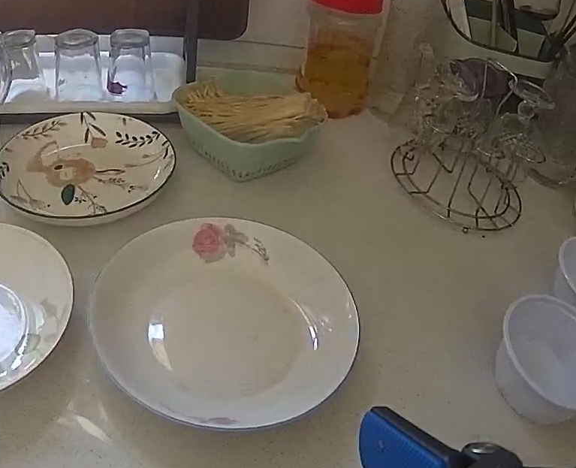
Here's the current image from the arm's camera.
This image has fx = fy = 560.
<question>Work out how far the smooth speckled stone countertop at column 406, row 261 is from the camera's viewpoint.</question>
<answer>~544 mm</answer>
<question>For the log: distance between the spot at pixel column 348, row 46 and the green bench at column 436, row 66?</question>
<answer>not visible</answer>
